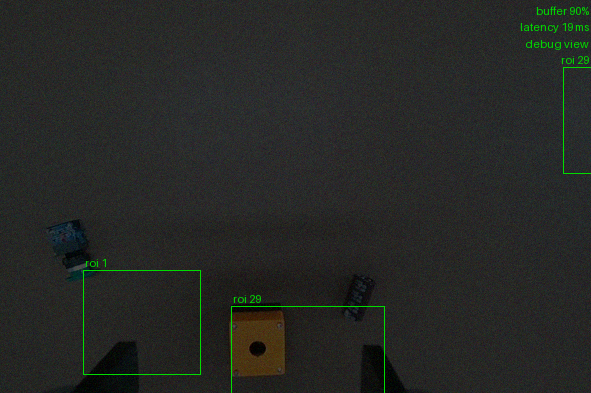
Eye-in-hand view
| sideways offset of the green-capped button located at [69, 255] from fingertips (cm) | 26 to the left |
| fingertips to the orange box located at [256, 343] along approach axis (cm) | 33 |
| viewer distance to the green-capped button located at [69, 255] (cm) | 50 |
